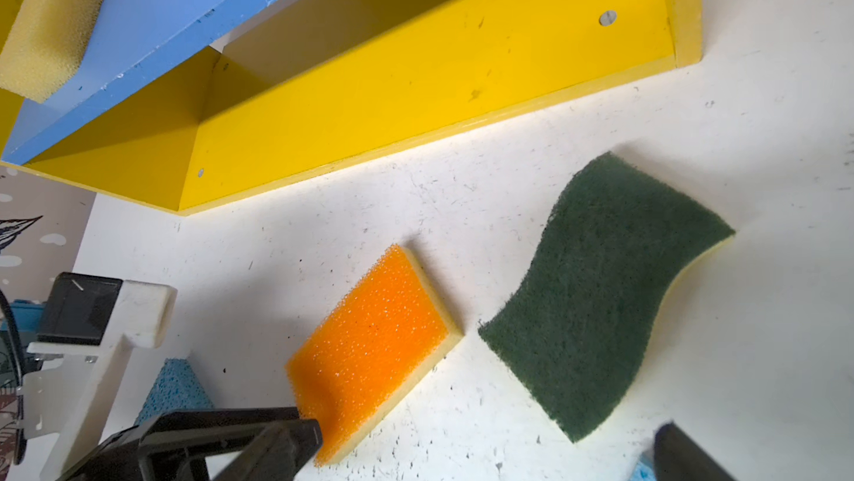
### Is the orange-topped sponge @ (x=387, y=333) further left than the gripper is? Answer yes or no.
yes

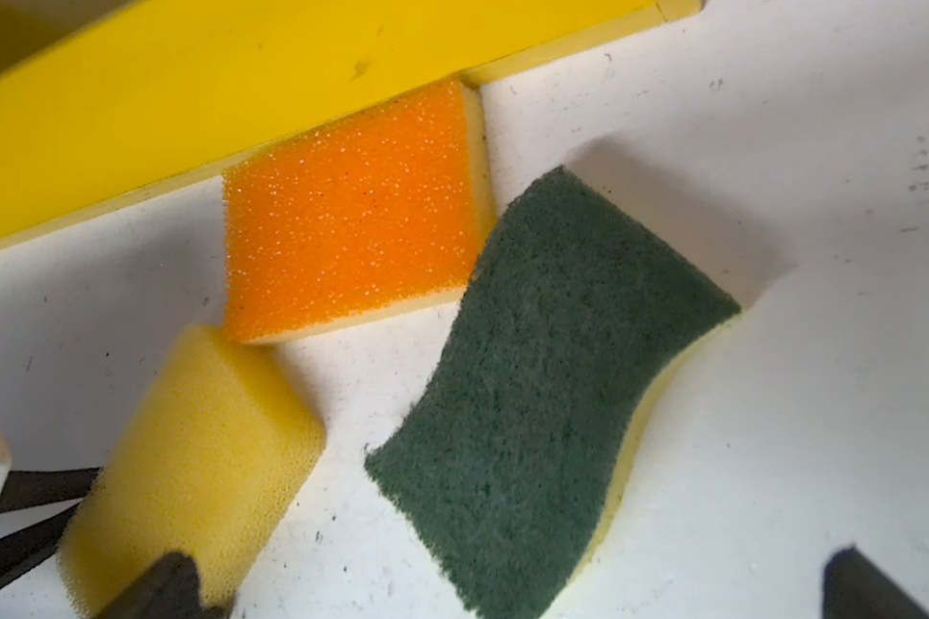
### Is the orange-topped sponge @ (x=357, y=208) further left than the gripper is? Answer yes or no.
yes

